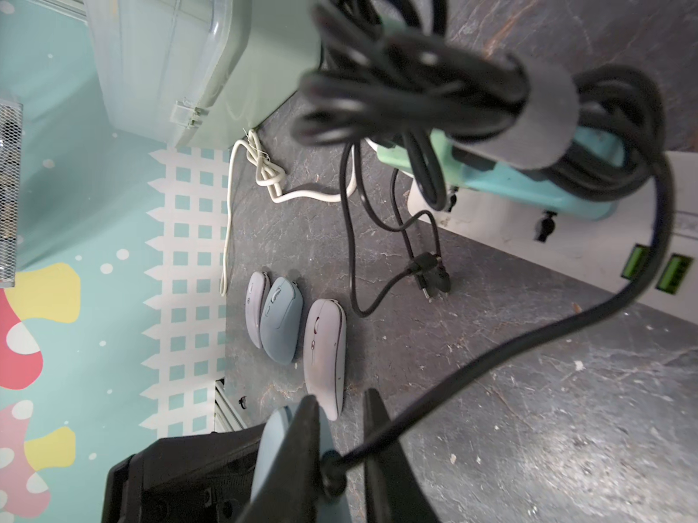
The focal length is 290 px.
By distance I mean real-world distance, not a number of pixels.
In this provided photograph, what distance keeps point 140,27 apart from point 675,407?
0.442 metres

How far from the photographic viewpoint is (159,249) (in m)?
0.636

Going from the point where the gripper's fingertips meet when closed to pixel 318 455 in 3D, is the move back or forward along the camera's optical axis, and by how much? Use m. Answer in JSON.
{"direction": "back", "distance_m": 0.018}

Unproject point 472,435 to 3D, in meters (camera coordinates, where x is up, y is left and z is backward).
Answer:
(-0.103, -0.078, -0.192)

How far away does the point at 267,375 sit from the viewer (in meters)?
0.458

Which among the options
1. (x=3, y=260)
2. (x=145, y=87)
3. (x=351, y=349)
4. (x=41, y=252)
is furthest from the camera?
(x=41, y=252)

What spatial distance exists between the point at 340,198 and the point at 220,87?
205 mm

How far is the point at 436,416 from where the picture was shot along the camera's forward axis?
213mm

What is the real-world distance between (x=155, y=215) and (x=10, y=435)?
0.439m

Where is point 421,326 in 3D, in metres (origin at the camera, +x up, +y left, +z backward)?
(-0.045, -0.054, -0.224)

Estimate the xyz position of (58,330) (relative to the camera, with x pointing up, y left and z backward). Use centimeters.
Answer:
(-12.1, 55.0, -53.8)

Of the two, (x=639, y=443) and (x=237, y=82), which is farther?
(x=237, y=82)

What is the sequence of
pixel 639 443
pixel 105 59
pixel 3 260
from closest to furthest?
pixel 639 443
pixel 105 59
pixel 3 260

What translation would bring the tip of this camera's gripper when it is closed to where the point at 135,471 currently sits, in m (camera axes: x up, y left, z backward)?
(-0.052, 0.106, -0.051)

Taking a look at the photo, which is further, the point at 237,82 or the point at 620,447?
the point at 237,82

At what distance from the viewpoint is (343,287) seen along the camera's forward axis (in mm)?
302

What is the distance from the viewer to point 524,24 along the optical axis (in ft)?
0.550

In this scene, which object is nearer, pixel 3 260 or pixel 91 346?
pixel 3 260

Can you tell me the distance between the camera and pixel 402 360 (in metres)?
0.238

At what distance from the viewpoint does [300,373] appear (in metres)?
0.372

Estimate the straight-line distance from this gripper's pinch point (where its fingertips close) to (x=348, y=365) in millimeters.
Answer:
203

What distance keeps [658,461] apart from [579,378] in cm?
3.5

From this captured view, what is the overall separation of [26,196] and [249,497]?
66.8 centimetres

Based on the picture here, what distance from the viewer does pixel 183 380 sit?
0.669m

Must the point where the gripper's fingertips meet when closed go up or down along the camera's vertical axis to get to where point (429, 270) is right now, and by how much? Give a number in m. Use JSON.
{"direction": "up", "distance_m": 0.042}

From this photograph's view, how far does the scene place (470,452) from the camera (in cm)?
19.3

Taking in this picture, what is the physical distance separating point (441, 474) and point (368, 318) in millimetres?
118
